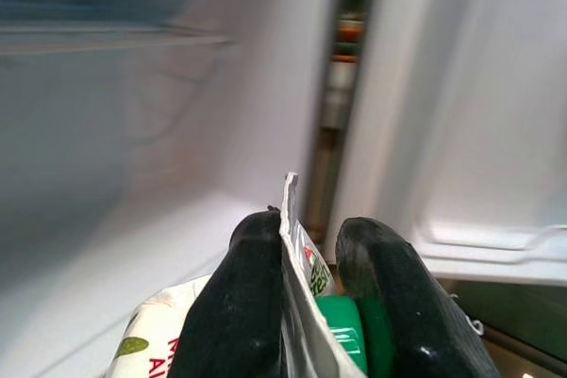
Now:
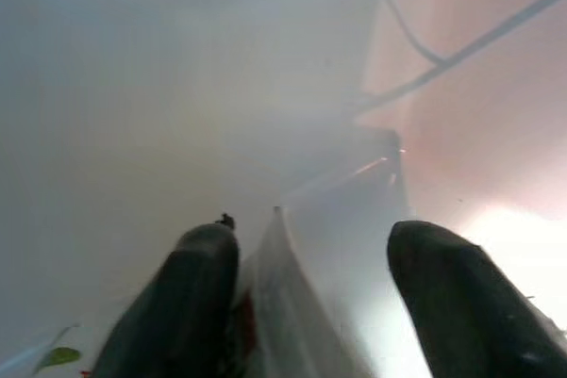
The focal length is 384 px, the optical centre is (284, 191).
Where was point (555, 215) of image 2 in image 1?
[232, 179]
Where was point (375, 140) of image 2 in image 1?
[142, 158]
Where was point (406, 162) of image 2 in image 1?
[166, 169]
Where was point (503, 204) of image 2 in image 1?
[214, 180]
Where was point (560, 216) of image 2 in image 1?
[233, 179]
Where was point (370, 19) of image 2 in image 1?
[115, 96]
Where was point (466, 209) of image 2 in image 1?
[199, 188]
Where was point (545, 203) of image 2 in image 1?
[227, 174]
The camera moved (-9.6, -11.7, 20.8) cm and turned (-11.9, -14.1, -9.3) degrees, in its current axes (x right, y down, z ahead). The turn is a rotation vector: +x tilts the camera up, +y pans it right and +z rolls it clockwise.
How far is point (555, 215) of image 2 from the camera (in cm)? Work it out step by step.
Match in image 1: (232, 179)
Lens distortion: small
With the camera's turn undone = (232, 179) rotated by (11.9, 14.1, 9.3) degrees = (336, 97)
Shift in x = 336 − 555 = -219 px
Pixels from centre = 336 − 284 = 52 px
Depth = (focal length × move right − pixels from centre × move ahead) ÷ shift = (384 × (-9.6) − 52 × 20.8) ÷ (-219) = (-3686.4 − 1081.6) ÷ (-219) = -4768 ÷ (-219) = 21.8 cm
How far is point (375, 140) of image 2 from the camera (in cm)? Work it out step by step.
Match in image 1: (142, 158)
Lens distortion: small
With the camera's turn undone = (142, 158) rotated by (11.9, 14.1, 9.3) degrees = (252, 64)
Shift in x = 252 − 375 = -123 px
Pixels from centre = 252 − 284 = -32 px
Depth = (focal length × move right − pixels from centre × move ahead) ÷ shift = (384 × (-9.6) − (-32) × 20.8) ÷ (-123) = (-3686.4 − (-665.6)) ÷ (-123) = -3020.8 ÷ (-123) = 24.6 cm
